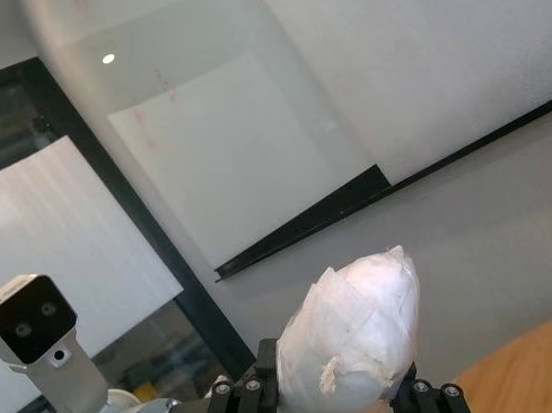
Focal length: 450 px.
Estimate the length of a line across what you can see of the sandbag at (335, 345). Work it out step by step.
Actual size ≈ 4.8 cm
Edges: (278, 342), (416, 350)
Size in the image = √((416 - 278)² + (350 - 342)²) = 138 px
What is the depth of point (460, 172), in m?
0.646
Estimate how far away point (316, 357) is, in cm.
13.7
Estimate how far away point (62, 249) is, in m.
2.070
